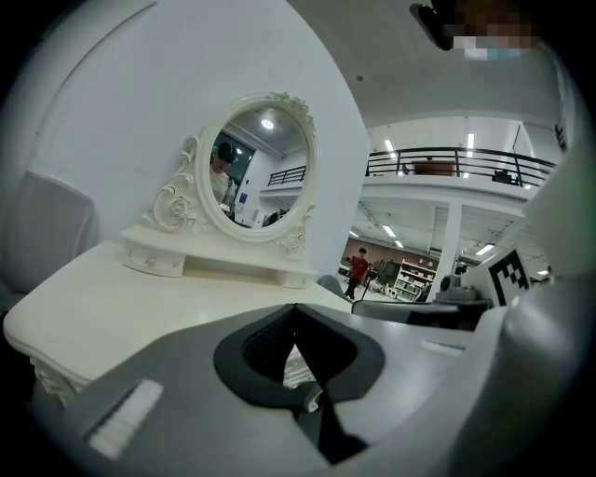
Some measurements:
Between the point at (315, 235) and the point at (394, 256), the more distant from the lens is the point at (394, 256).
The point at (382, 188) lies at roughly 117.1 inches from the camera.
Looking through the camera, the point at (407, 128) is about 108.6 inches away.
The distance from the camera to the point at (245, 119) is 17.7 inches.
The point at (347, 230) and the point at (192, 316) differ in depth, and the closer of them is the point at (192, 316).
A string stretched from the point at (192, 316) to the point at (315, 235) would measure 26.5 inches.
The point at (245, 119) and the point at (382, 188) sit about 136.9 inches from each other.
